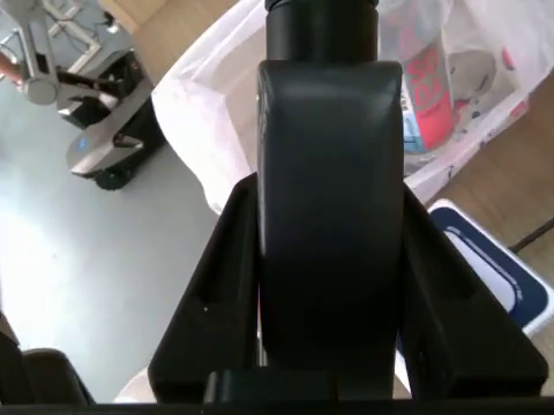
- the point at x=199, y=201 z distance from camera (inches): 52.8
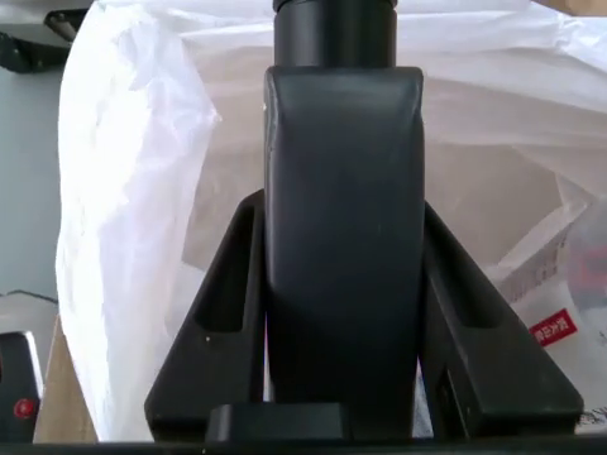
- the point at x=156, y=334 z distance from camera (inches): 5.5
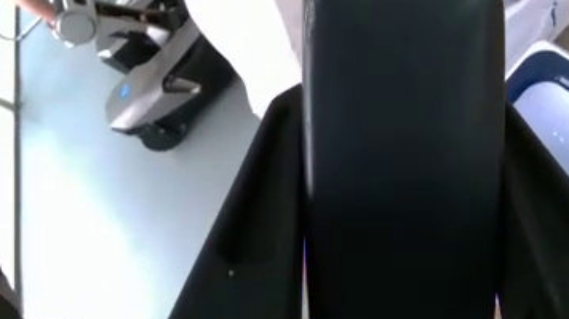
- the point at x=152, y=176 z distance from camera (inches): 67.8
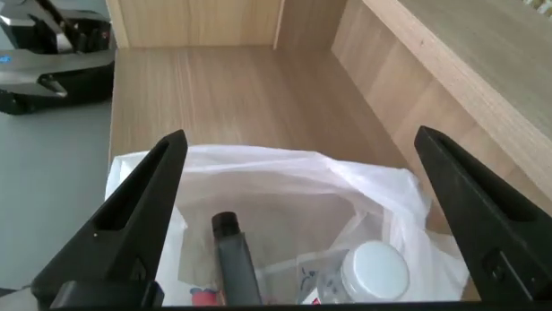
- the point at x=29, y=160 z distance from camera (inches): 43.5
